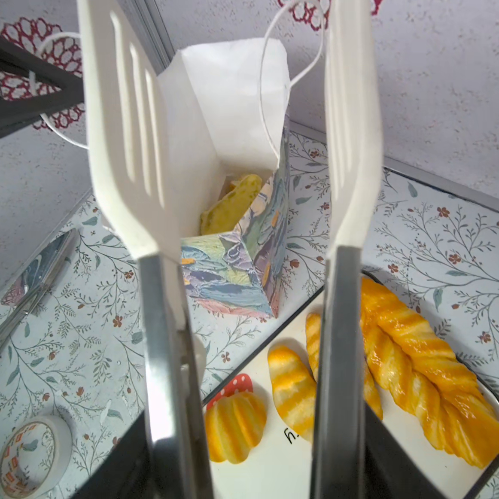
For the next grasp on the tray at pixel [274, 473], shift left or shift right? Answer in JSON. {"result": "right"}
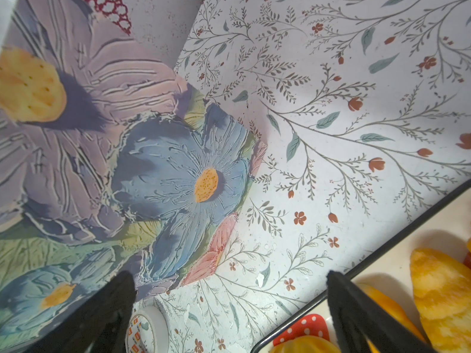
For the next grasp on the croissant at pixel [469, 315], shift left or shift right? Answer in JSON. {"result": "right"}
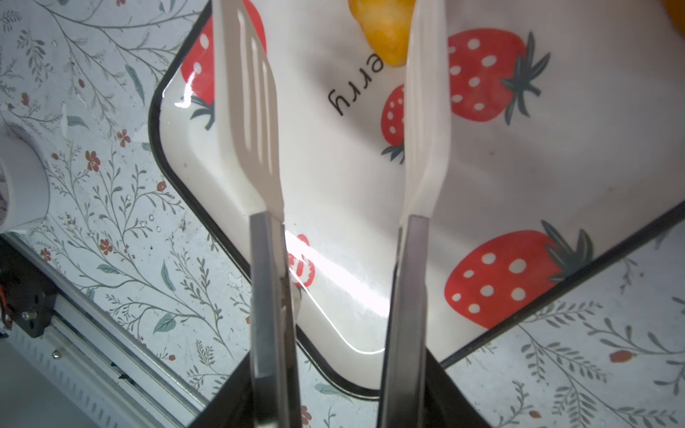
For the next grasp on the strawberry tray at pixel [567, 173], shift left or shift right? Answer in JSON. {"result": "right"}
